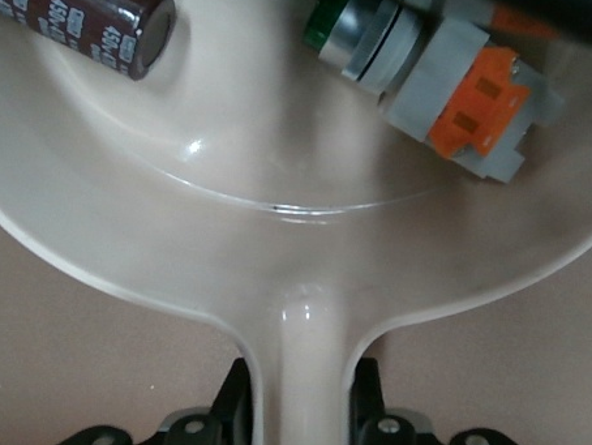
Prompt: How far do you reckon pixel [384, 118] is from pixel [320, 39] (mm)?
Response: Approximately 32 mm

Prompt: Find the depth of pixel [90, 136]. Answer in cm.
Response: Approximately 17.7 cm

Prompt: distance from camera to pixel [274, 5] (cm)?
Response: Approximately 16.6 cm

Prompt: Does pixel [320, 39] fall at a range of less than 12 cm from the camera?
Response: No

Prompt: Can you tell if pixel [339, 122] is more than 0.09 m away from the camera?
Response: Yes

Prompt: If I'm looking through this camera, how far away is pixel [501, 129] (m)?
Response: Approximately 0.157 m

